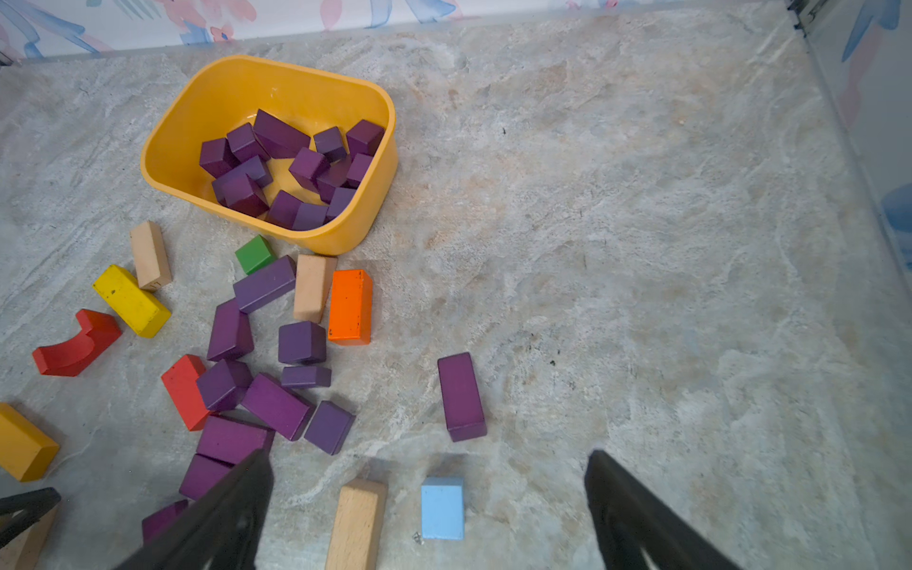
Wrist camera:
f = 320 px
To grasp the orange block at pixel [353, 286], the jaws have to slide left.
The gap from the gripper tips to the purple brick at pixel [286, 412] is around 24.2 centimetres.
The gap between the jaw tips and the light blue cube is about 17.6 centimetres.
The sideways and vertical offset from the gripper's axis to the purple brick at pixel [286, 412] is 13.6 centimetres to the left and 13.7 centimetres down.
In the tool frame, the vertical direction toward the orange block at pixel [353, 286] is down.
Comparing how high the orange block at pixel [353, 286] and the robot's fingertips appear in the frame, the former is higher.
